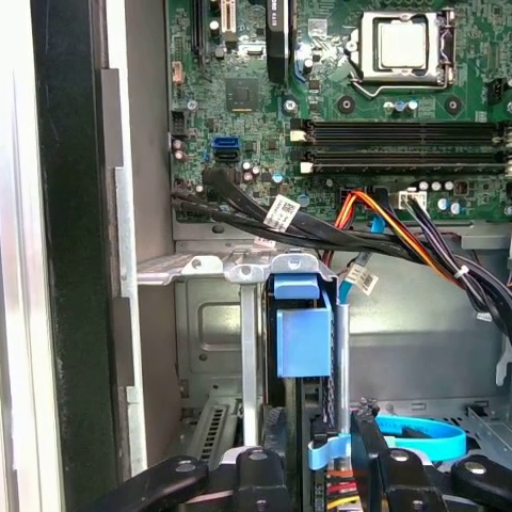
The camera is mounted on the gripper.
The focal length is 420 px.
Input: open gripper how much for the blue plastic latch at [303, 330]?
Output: 21mm
